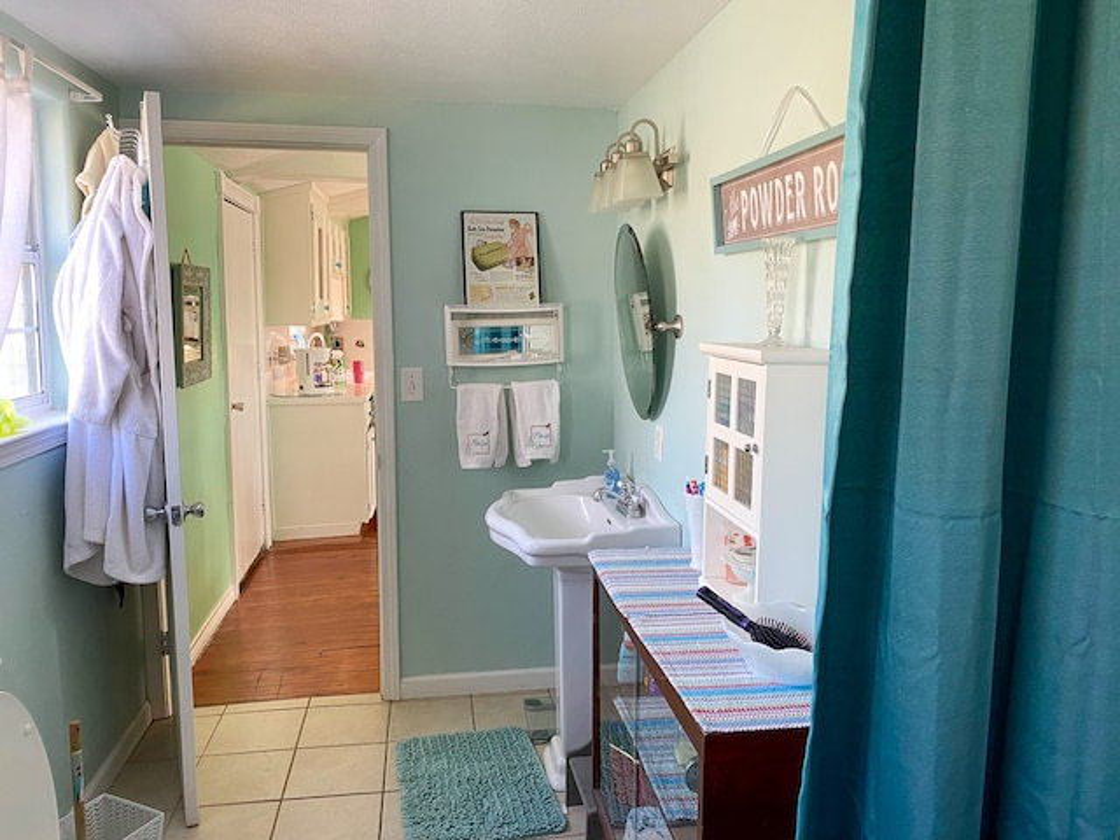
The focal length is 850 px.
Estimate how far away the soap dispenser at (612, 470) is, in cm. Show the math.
Opposite edges: (612, 449), (612, 492)
True size parallel to the image plane ~ 14.5 cm
Size in the image = 492 - 449 = 43 px
Distance = focal length * true size / size in the image = 850 * 14.5 / 43 = 286.6 cm
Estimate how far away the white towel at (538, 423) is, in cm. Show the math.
Opposite edges: (525, 381), (530, 466)
True size parallel to the image plane ~ 31.8 cm
Size in the image = sqrt((530 - 525)**2 + (466 - 381)**2) = 85 px
Distance = focal length * true size / size in the image = 850 * 31.8 / 85 = 318.0 cm
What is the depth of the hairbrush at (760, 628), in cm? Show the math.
Opposite edges: (697, 596), (811, 650)
True size parallel to the image plane ~ 22.7 cm
Size in the image = sqrt((811 - 697)**2 + (650 - 596)**2) = 126 px
Distance = focal length * true size / size in the image = 850 * 22.7 / 126 = 153.1 cm
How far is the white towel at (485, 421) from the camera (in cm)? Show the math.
Opposite edges: (479, 383), (484, 469)
True size parallel to the image plane ~ 31.8 cm
Size in the image = sqrt((484 - 479)**2 + (469 - 383)**2) = 86 px
Distance = focal length * true size / size in the image = 850 * 31.8 / 86 = 314.3 cm
